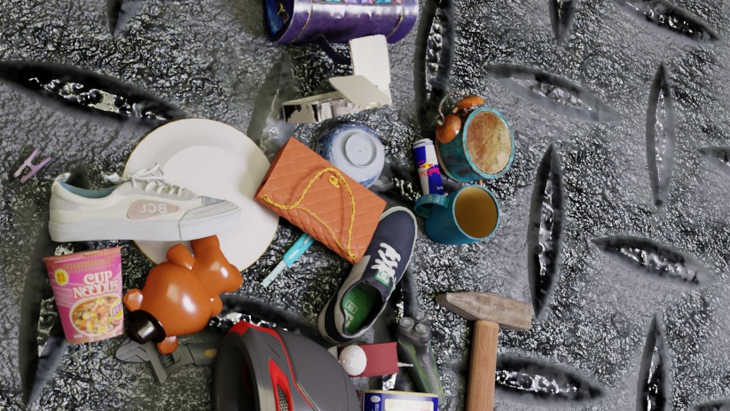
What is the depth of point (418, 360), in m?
1.165
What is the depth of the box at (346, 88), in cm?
114.6
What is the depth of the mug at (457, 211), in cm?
123.5
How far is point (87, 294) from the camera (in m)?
0.956
